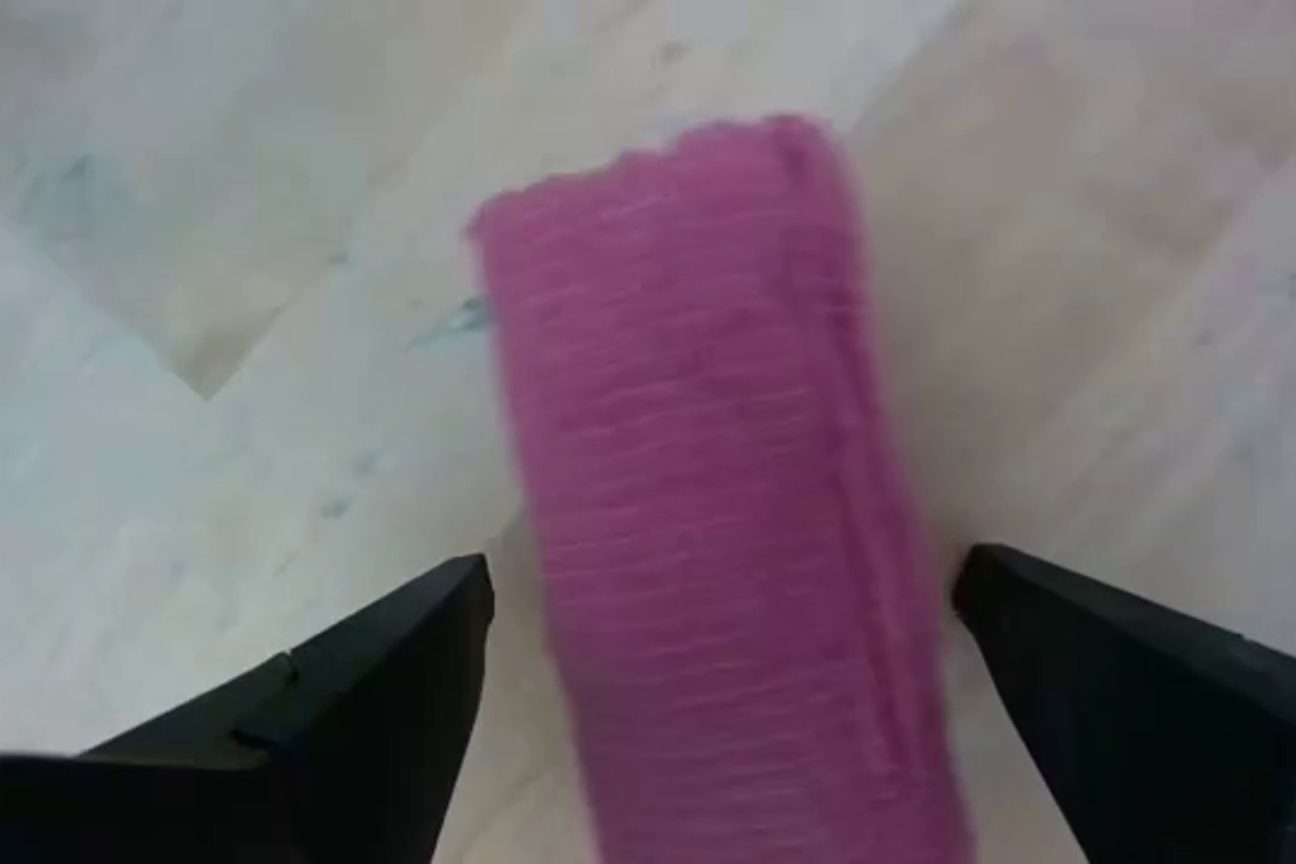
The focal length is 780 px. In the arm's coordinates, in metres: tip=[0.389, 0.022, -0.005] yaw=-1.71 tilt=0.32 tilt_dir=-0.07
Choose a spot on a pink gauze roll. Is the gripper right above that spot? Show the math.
Pink gauze roll: pixel (742, 586)
Spot straight below the gripper: (733, 576)
Error right in the picture ~ -0.001 m
Error up in the picture ~ 0.004 m
Picture right, in the arm's axes = (cos(yaw), sin(yaw)) = (cos(-1.71), sin(-1.71)) = (-0.139, -0.990)
Picture up, in the arm's axes = (-sin(yaw), cos(yaw)) = (0.990, -0.139)
Move = error right * picture right + error up * picture up = -0.001 * (-0.139, -0.990) + 0.004 * (0.990, -0.139) = (0.004, 0.000) m
Target = tip + move = (0.389, 0.022) + (0.004, 0.000) = (0.393, 0.022) m
Distance to move = sqrt(0.004**2 + 0.000**2) = 0.004 m
Lined up (within 0.02 m)? 0.004 < 0.02, so yes
